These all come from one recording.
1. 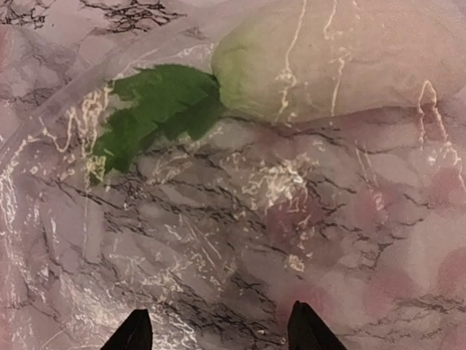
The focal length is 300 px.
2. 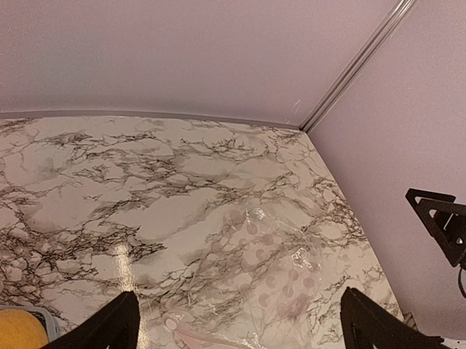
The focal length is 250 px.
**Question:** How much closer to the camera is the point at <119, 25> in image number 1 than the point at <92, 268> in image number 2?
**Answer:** 15 centimeters

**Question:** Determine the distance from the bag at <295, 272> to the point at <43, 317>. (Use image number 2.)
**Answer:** approximately 44 centimeters

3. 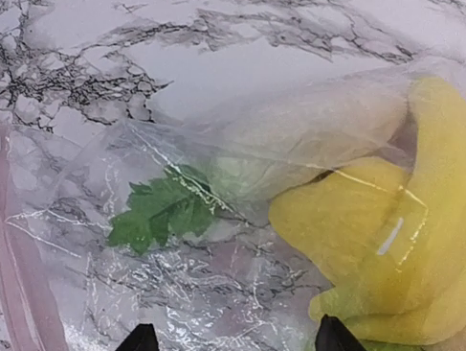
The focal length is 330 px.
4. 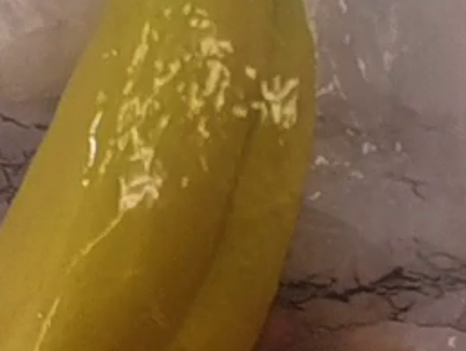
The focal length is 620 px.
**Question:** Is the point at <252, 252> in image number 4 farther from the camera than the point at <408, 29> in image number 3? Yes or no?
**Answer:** no

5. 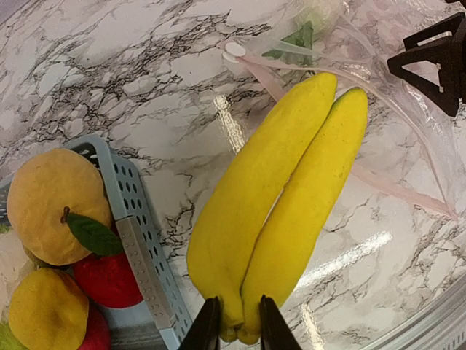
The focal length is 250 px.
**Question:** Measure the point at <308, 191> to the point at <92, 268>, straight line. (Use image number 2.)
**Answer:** approximately 54 centimeters

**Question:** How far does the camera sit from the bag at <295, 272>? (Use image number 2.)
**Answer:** approximately 47 centimeters

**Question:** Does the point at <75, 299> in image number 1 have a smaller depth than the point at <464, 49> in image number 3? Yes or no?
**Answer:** yes

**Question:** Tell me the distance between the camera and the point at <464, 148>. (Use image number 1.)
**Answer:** approximately 13 centimeters

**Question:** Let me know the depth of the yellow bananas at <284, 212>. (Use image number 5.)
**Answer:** approximately 12 centimeters

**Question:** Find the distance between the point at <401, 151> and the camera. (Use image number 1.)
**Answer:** approximately 13 centimeters

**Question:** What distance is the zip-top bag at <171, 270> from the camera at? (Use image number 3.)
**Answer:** approximately 21 centimeters

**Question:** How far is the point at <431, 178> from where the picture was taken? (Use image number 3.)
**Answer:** approximately 11 centimeters

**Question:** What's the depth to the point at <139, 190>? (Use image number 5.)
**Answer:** approximately 22 centimeters

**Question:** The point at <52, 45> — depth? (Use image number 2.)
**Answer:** approximately 34 centimeters

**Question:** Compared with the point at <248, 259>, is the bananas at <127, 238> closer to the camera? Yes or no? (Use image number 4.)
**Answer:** yes

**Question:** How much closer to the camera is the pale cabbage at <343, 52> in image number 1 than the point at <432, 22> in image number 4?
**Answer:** 6 centimeters

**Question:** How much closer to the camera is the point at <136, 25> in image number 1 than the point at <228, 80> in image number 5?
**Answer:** 9 centimeters

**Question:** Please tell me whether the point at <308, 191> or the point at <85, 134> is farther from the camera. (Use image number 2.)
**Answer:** the point at <308, 191>

